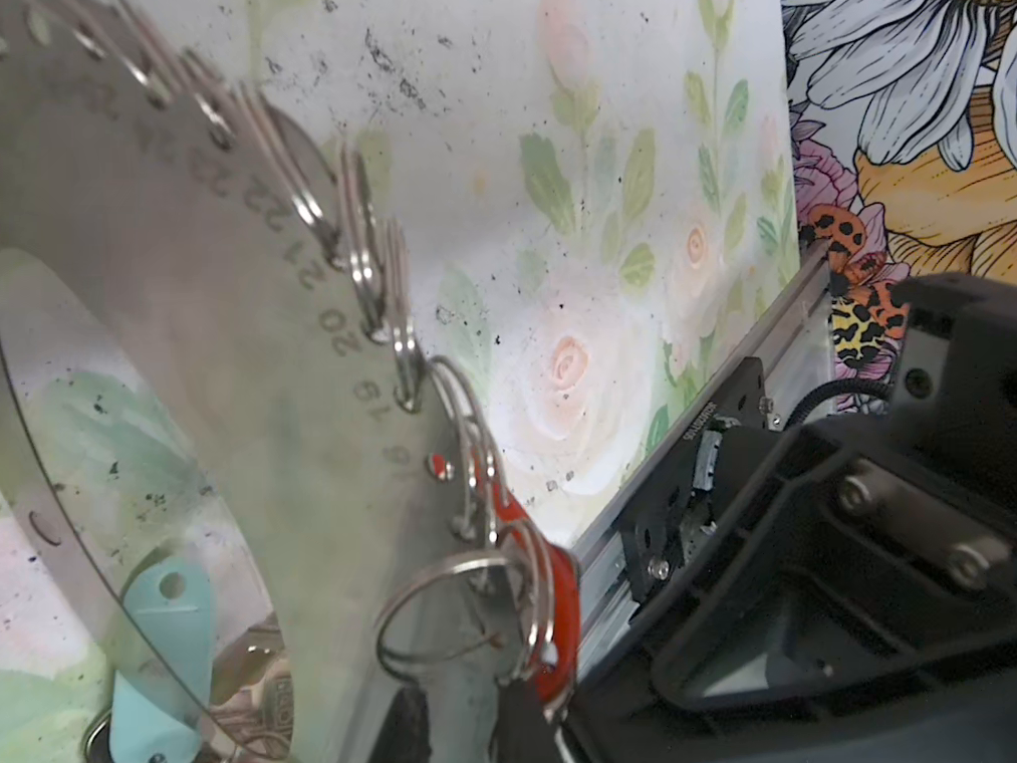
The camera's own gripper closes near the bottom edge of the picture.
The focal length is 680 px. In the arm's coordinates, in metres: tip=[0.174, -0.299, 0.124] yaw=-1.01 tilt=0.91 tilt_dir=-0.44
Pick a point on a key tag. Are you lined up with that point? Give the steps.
Key tag: at (166, 600)
Where the gripper would land if lowered vertically: (126, 552)
Offset right in the picture ~ 0.005 m
Offset up in the picture ~ -0.010 m
Picture right, in the arm's axes = (cos(yaw), sin(yaw)) = (cos(-1.01), sin(-1.01)) = (0.532, -0.847)
Picture up, in the arm's axes = (-sin(yaw), cos(yaw)) = (0.847, 0.532)
Move = offset right * picture right + offset up * picture up = 0.005 * (0.532, -0.847) + (-0.010) * (0.847, 0.532) = (-0.006, -0.010) m
Target = tip + move = (0.174, -0.299) + (-0.006, -0.010) = (0.168, -0.309) m
Distance to move = sqrt((-0.006)**2 + (-0.010)**2) = 0.012 m
Lined up (within 0.02 m)? 0.012 < 0.02, so yes
